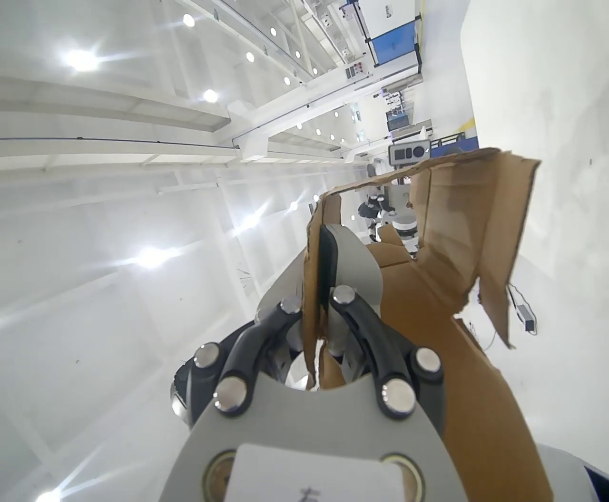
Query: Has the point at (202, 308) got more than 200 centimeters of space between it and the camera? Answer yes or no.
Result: yes
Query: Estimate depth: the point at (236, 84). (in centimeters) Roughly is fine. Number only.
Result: 423
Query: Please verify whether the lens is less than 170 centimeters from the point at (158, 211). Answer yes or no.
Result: no
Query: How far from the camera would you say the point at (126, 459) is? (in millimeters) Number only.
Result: 2405
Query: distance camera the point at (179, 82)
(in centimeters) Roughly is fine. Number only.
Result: 328
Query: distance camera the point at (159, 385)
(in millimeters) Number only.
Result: 2896
